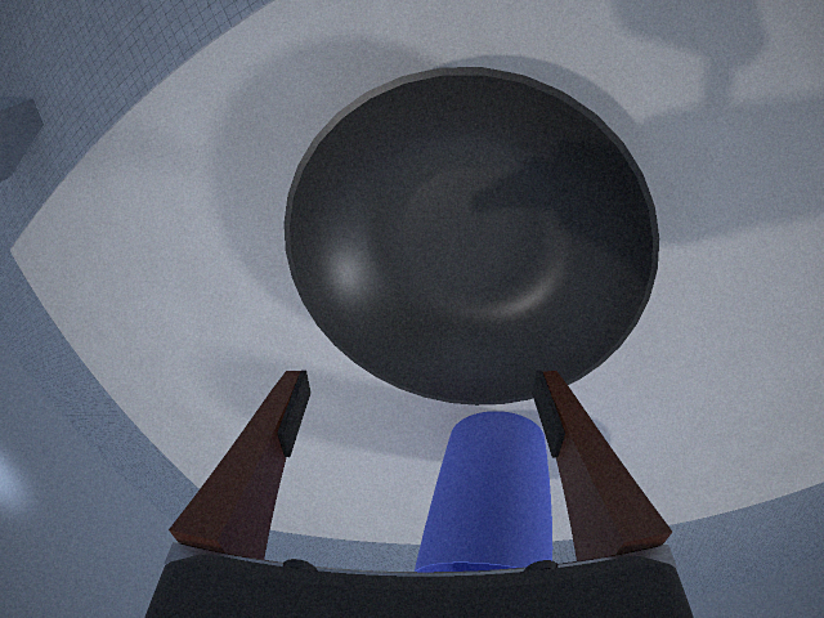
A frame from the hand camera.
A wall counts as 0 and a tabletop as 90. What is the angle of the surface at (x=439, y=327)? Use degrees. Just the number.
54
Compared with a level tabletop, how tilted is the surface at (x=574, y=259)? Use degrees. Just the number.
31
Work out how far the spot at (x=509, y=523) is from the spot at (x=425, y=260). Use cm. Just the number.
15.4
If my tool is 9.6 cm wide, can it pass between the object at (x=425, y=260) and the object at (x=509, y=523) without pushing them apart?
no
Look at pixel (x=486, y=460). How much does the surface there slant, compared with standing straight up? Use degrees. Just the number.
4
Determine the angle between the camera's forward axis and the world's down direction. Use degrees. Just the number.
37
